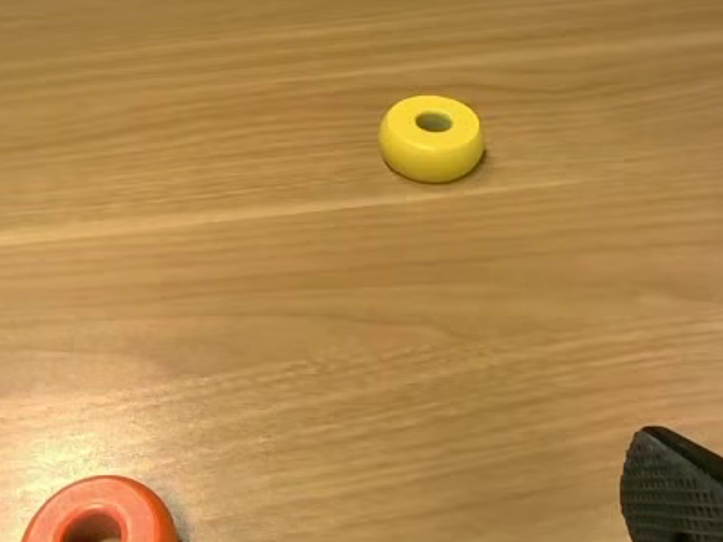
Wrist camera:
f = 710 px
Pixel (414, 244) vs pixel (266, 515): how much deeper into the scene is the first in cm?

8.5

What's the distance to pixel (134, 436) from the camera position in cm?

23.1

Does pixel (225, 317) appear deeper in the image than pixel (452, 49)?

no

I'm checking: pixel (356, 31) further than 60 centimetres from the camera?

no

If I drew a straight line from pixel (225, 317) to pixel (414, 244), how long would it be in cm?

8.6

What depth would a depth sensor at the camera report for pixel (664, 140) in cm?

36.0

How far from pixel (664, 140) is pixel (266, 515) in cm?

26.7

